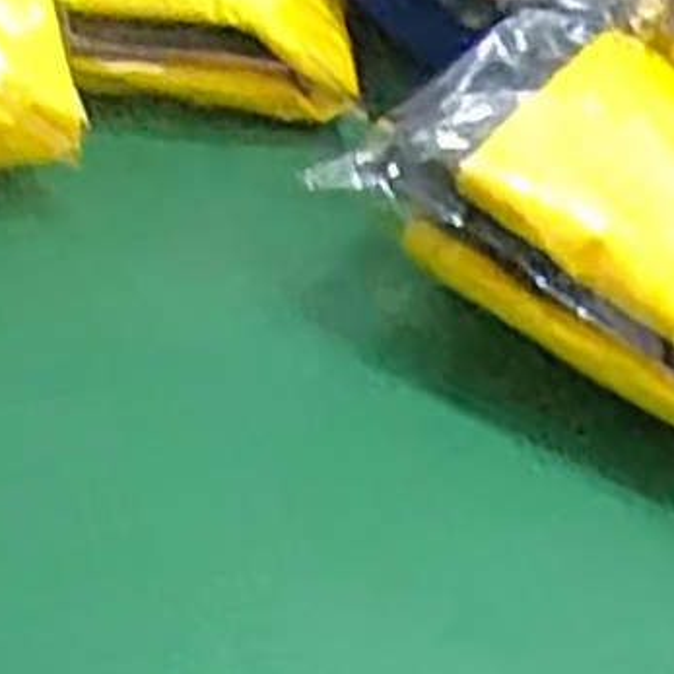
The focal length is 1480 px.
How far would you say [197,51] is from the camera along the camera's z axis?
767 mm

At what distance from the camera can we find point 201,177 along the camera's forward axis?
751mm

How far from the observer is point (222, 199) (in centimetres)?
74.5

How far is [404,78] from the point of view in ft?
2.644

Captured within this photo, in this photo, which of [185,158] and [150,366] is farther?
[185,158]

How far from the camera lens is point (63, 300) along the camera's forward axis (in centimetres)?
69.0

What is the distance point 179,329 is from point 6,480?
11.7cm

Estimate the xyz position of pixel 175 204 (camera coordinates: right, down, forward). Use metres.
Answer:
(-0.081, -0.066, 0.737)

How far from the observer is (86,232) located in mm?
714

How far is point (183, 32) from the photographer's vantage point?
0.758 meters

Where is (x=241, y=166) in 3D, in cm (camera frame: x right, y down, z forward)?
(-4.9, -8.8, 76.4)

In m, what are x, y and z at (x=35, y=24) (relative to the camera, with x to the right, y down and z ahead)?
(-0.146, -0.151, 0.709)

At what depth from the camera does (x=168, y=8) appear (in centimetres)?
75.4

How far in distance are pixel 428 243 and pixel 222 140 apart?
164 millimetres

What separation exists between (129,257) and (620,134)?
237mm

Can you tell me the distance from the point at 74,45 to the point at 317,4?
133mm

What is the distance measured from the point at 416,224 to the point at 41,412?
184 mm

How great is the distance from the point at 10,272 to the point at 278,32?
7.73 inches

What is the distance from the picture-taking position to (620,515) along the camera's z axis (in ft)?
2.155
